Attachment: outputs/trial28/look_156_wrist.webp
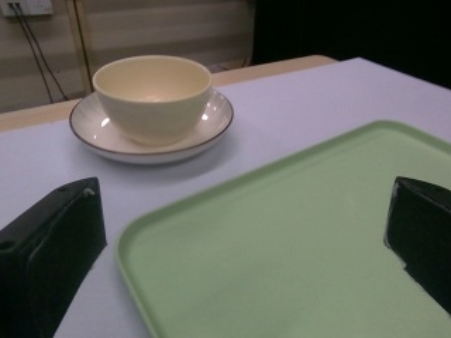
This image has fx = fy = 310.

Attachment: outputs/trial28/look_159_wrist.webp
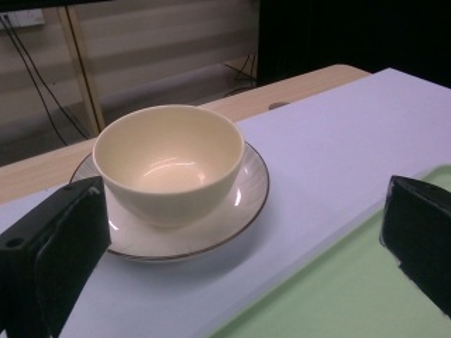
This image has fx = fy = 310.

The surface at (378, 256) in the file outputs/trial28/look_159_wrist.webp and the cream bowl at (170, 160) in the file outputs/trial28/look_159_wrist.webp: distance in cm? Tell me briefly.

About 20.7 centimeters.

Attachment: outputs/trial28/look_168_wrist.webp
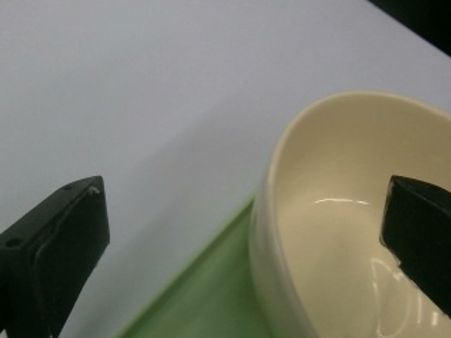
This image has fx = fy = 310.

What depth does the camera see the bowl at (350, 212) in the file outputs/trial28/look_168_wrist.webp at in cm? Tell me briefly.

Maybe 16.6 centimeters.

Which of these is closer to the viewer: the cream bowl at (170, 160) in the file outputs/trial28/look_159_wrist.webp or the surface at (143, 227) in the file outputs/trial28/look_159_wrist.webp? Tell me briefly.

The surface at (143, 227) in the file outputs/trial28/look_159_wrist.webp is closer.

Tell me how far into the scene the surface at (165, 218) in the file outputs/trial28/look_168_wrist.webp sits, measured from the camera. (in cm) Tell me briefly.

Maybe 14.2 centimeters.

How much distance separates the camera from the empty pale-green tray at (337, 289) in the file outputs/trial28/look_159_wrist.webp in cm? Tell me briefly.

Somewhere near 22.7 centimeters.

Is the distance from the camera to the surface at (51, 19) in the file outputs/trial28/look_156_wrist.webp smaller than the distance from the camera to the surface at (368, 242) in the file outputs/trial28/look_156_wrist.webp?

No

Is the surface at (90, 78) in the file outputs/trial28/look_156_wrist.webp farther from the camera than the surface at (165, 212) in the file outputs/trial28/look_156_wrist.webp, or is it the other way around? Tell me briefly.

The surface at (90, 78) in the file outputs/trial28/look_156_wrist.webp, I'd say.

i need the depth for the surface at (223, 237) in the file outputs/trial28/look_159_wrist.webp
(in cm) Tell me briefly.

I'd estimate 23.6 centimeters.

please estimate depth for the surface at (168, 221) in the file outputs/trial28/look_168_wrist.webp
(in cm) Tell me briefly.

14.1 centimeters from the camera.

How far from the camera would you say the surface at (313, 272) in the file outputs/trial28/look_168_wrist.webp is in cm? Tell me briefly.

Maybe 14.5 centimeters.

